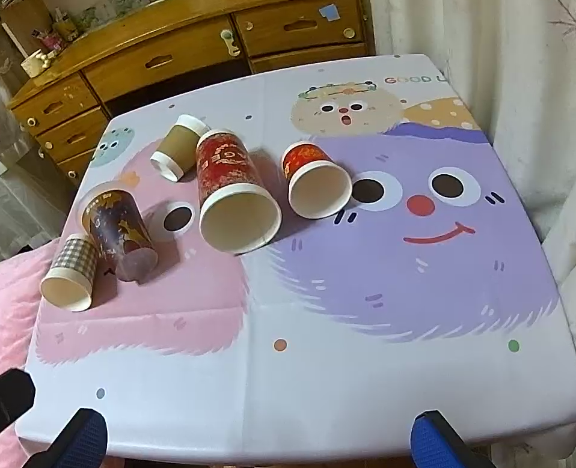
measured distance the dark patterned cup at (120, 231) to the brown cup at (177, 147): 16.2 centimetres
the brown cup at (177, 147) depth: 50.9 centimetres
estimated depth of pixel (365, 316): 35.3 centimetres
